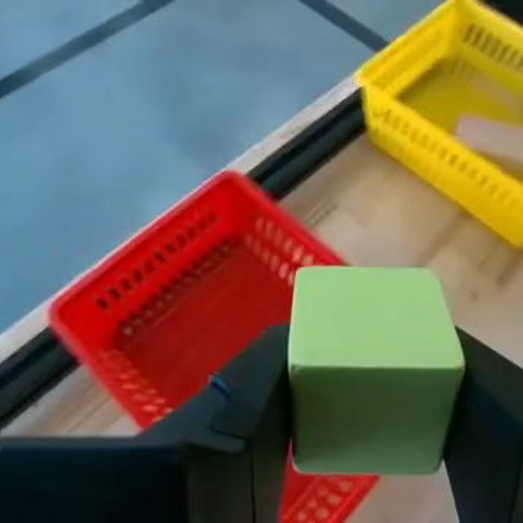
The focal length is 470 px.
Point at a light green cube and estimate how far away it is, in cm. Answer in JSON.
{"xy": [375, 362], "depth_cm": 8.0}
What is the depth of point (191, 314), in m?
0.27
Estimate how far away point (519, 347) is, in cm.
27.0
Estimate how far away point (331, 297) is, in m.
0.09
